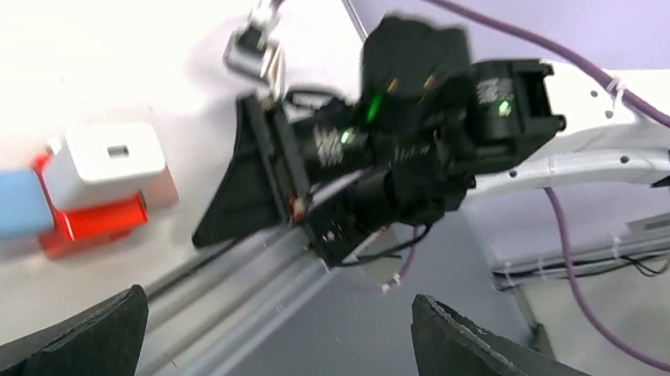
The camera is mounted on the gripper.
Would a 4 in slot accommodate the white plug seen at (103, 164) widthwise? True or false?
True
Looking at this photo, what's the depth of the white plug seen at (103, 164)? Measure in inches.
10.0
